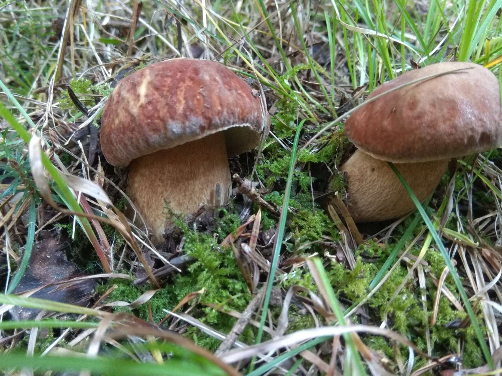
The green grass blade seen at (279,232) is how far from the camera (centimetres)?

20.7

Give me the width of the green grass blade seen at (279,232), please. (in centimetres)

0.4

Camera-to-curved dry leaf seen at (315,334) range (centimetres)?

15.1

